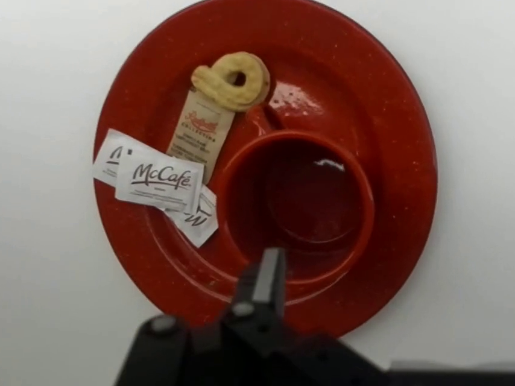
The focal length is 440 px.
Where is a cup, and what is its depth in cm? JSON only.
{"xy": [294, 205], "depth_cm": 33.2}
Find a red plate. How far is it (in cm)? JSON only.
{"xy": [345, 97], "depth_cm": 30.8}
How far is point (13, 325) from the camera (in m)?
0.411
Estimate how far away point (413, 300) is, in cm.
32.5
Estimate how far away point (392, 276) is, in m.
0.308
